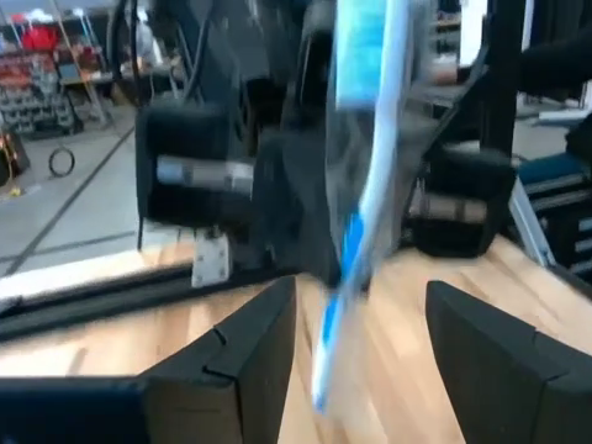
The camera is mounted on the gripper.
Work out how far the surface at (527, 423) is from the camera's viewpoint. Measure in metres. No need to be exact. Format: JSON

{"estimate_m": 0.06}

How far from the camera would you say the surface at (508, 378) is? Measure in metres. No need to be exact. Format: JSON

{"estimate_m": 0.06}

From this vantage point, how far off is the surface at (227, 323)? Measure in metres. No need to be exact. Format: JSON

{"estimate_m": 0.08}

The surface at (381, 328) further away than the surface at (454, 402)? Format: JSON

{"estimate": true}

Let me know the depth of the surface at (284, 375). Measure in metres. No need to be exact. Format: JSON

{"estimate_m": 0.09}

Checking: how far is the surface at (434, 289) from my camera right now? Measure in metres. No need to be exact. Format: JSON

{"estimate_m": 0.10}

